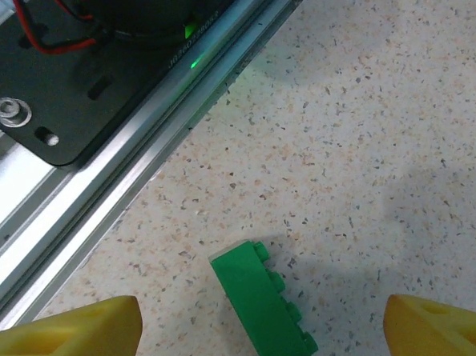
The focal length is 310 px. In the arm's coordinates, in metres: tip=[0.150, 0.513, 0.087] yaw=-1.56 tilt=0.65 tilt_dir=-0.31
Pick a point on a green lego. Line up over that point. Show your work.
Green lego: pixel (269, 319)
Going straight down, the gripper lands at: (234, 288)
Error right in the image ~ 0.016 m
Error up in the image ~ -0.014 m
Image right, in the arm's axes = (cos(yaw), sin(yaw)) = (cos(-1.56), sin(-1.56)) = (0.011, -1.000)
Image up, in the arm's axes = (-sin(yaw), cos(yaw)) = (1.000, 0.011)
Move = error right * image right + error up * image up = 0.016 * (0.011, -1.000) + (-0.014) * (1.000, 0.011) = (-0.014, -0.016) m
Goal = tip + move = (0.150, 0.513) + (-0.014, -0.016) = (0.136, 0.497) m
Distance to move = sqrt((-0.014)**2 + (-0.016)**2) = 0.021 m
Lined up already (within 0.02 m)? 0.021 >= 0.02, so no
